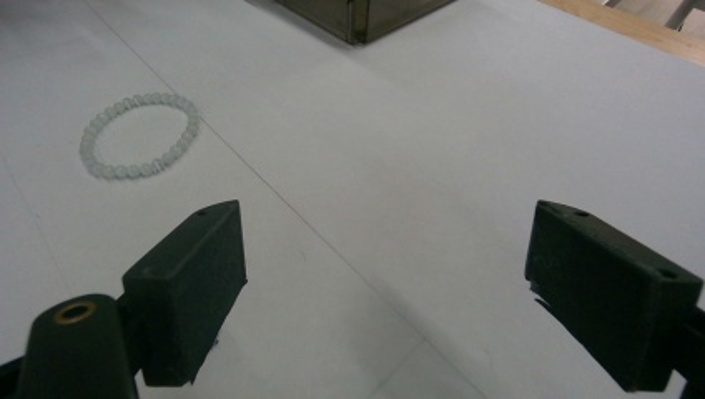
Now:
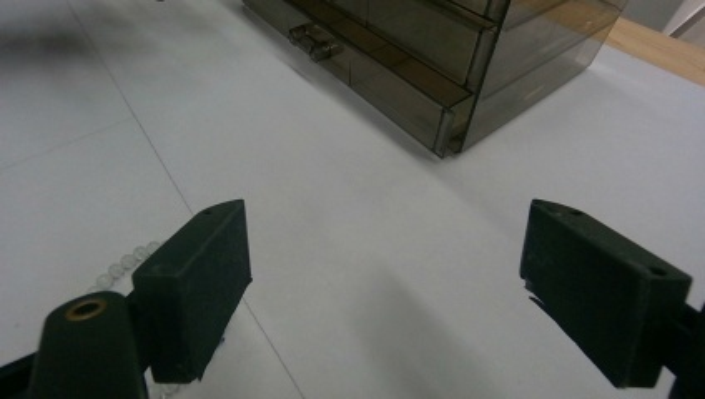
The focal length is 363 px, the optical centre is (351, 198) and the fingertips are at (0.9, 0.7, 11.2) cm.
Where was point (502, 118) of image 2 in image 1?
[399, 21]
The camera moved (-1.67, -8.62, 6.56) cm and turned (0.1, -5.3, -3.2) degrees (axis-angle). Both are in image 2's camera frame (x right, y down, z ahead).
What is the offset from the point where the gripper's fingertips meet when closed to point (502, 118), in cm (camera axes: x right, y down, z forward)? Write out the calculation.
In image 1: (399, 21)
Lens distortion: small
Corrected for the turn = (399, 21) rotated by (-0.1, 5.3, 3.2) degrees = (444, 23)
Parallax in y = 23 - 118 = -95 px
Pixels from centre = 23 - 198 = -175 px
Depth = (focal length * move down - pixels from centre * move ahead) / parallax = (363 * (-8.62) - (-175) * 6.56) / (-95) = (-3129.06 - (-1148)) / (-95) = -1981.06 / (-95) = 20.9 cm
Right of the camera = (x - centre x) * depth / focal length = (502 - 351) * 20.9 / 363 = 8.7 cm
Down from the camera = (y - centre y) * depth / focal length = (118 - 198) * 20.9 / 363 = -4.6 cm
Offset = (right, down, depth) - fingertips = (8.7, -4.6, 20.9) - (0.9, 0.7, 11.2) = (7.8, -5.3, 9.7) cm
If I closed now, would that point be between the fingertips? no
